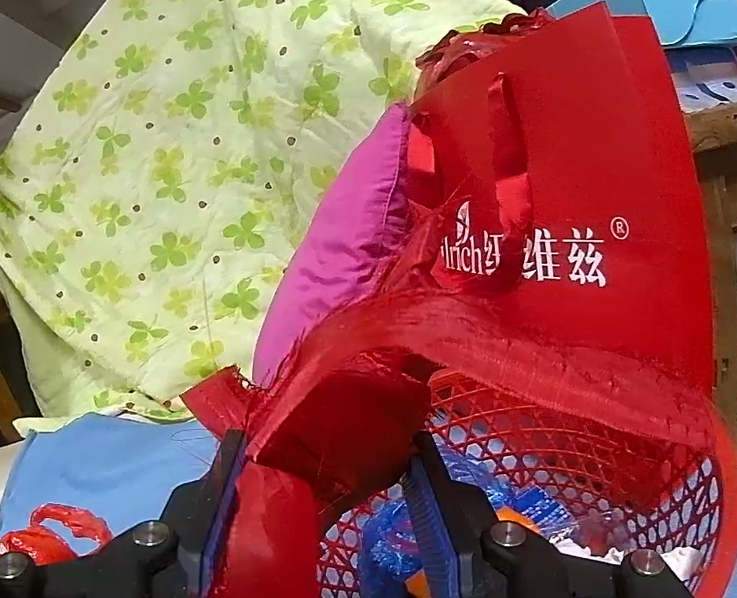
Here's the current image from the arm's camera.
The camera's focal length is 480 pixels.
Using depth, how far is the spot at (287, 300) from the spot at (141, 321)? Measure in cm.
roughly 69.6 centimetres

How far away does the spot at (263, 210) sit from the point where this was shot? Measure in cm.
roughly 110.8 centimetres

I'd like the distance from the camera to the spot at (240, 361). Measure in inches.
roughly 39.1 inches

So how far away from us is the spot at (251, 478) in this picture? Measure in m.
roughly 0.102 metres

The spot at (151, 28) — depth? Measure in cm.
roughly 105.6 centimetres

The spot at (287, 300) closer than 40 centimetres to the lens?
no

